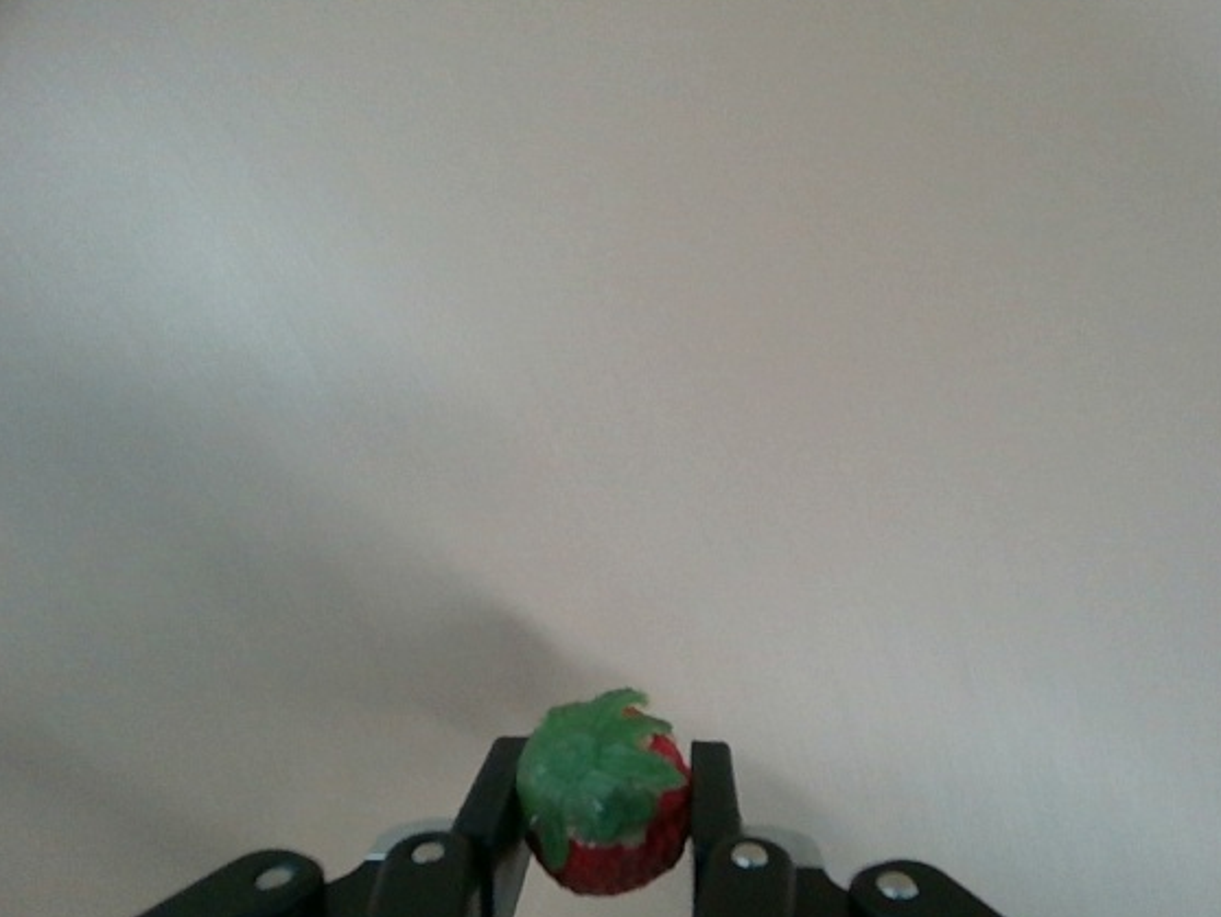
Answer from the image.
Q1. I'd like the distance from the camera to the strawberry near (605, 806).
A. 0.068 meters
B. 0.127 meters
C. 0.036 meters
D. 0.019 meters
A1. B

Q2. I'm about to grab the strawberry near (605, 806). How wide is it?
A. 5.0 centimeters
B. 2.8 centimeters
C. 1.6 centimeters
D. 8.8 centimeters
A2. B

